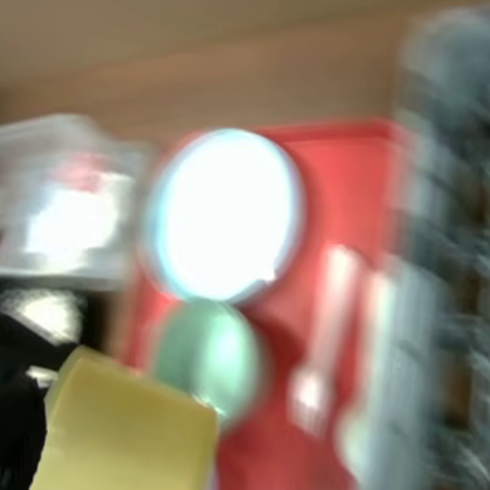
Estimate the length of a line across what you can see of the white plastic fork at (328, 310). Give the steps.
Actual size ≈ 15.7 cm
Edge pixels: (303, 429), (343, 246)
Size in pixels = √((343 - 303)² + (429 - 246)²) = 187 px
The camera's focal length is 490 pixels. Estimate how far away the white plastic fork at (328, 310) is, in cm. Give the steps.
Distance = focal length × actual size / size in pixels = 490 × 15.7 / 187 = 41.1 cm
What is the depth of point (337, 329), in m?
0.41
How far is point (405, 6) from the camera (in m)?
0.46
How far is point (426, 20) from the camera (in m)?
0.44
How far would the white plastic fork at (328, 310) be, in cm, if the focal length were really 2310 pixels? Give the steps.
Distance = focal length × actual size / size in pixels = 2310 × 15.7 / 187 = 193.9 cm
